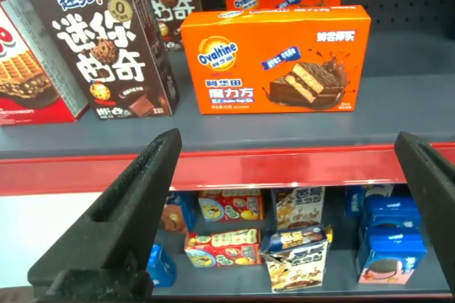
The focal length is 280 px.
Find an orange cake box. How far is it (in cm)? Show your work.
Position in the image: (276, 58)
Endpoints: (189, 63), (363, 58)
Apparent span = √((363 - 189)² + (63 - 58)²) = 174 px
Real span ≈ 16.9 cm
Distance from the camera = focal length × real span / apparent span = 280 × 16.9 / 174 = 27.2 cm
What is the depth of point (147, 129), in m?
0.306
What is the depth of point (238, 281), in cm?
58.0
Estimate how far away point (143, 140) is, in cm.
29.3
